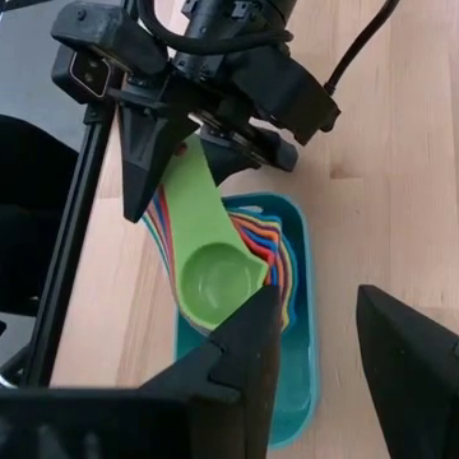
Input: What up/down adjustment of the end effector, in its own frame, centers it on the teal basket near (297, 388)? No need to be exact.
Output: Down 0.16 metres
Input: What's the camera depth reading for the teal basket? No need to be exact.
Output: 0.30 metres
